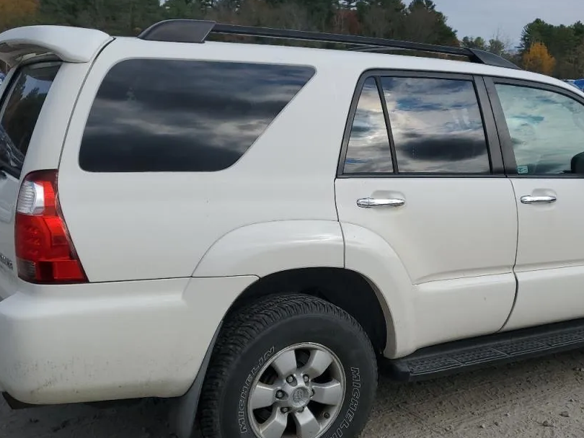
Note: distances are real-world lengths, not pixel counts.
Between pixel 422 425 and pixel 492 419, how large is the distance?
15.9 inches

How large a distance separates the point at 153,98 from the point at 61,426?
190 centimetres

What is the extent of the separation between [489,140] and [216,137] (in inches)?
59.9

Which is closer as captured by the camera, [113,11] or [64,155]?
[64,155]

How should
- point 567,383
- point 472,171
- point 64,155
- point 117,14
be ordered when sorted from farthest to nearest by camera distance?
point 117,14 > point 567,383 > point 472,171 > point 64,155

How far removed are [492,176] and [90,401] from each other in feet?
7.25

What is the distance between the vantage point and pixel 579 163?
4207 millimetres

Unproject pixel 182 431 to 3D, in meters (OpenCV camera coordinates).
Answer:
(-0.46, 0.90, 3.24)

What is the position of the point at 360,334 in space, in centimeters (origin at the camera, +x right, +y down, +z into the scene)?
(31, 53, 345)

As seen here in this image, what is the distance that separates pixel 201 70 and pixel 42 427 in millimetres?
2067

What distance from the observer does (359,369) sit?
3.47 m

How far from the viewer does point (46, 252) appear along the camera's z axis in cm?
292

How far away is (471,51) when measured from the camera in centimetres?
433

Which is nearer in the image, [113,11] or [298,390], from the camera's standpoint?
[298,390]

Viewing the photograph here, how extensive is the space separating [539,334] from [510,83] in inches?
55.1

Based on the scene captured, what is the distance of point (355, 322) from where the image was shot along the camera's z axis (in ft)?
11.3

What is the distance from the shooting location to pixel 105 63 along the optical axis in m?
3.13

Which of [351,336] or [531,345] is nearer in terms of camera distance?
[351,336]

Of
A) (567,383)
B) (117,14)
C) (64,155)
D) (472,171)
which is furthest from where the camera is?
(117,14)

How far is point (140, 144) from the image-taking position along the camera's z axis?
309cm

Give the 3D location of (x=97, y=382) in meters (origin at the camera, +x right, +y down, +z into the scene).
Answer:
(-0.76, 0.64, 3.02)

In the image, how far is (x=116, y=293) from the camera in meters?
2.99

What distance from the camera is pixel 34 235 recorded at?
2942mm
